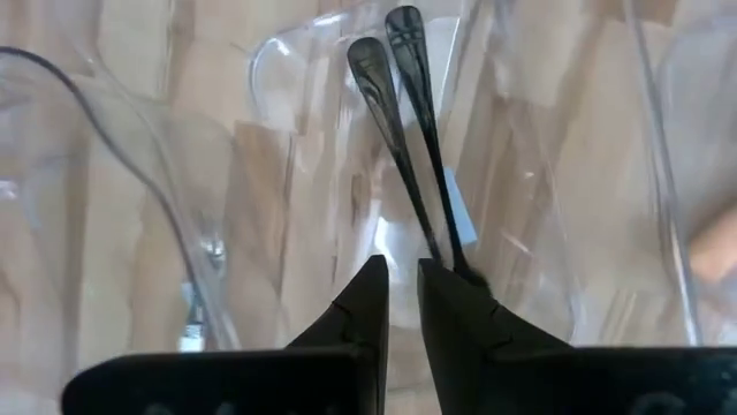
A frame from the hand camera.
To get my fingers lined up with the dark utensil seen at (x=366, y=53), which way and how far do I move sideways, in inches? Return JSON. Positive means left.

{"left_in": 0.6}

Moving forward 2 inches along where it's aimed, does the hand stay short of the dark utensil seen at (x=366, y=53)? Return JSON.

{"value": true}

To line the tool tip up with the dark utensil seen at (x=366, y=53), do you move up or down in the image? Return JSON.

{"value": "up"}

